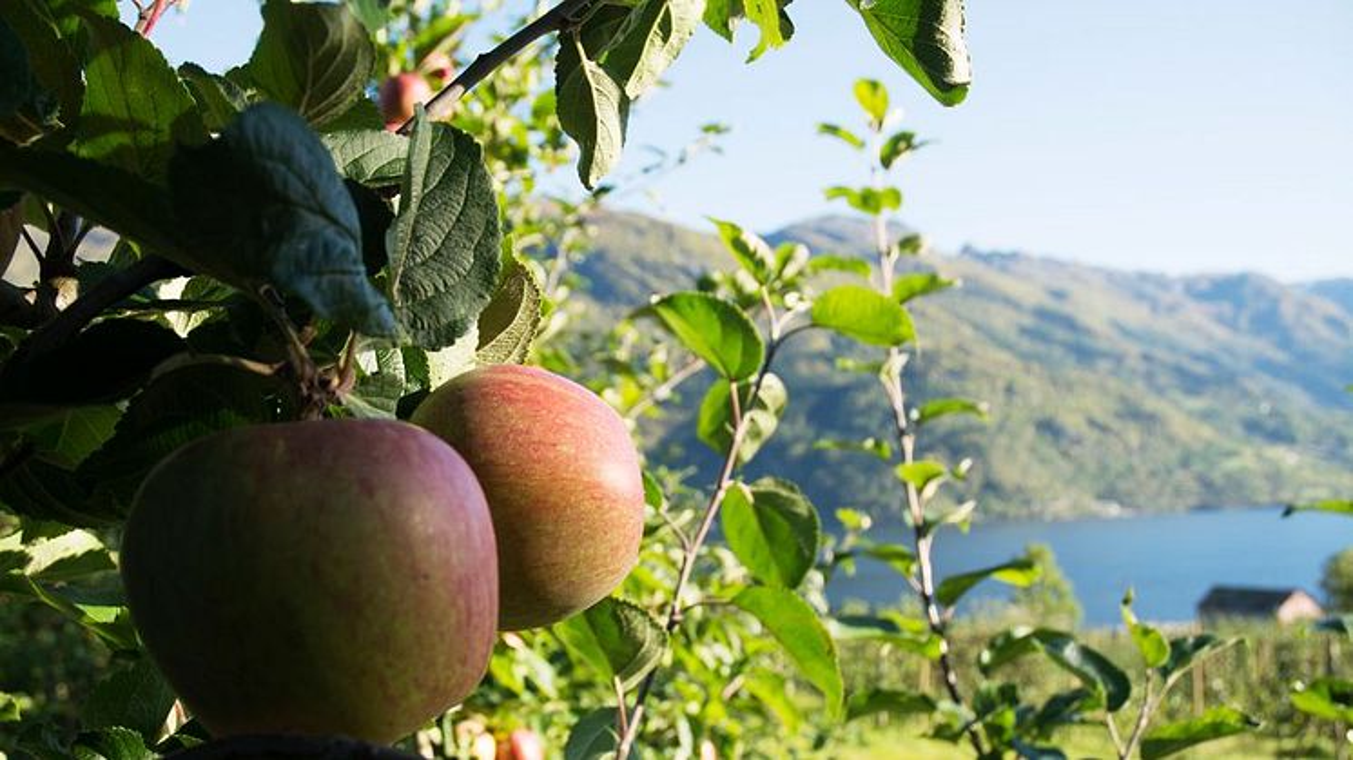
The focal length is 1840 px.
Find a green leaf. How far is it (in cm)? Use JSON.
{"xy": [443, 238], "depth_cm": 46.2}
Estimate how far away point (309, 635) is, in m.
0.399
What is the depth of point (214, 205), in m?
0.403
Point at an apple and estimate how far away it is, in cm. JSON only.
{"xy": [314, 579], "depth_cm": 40.0}
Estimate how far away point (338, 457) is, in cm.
40.8
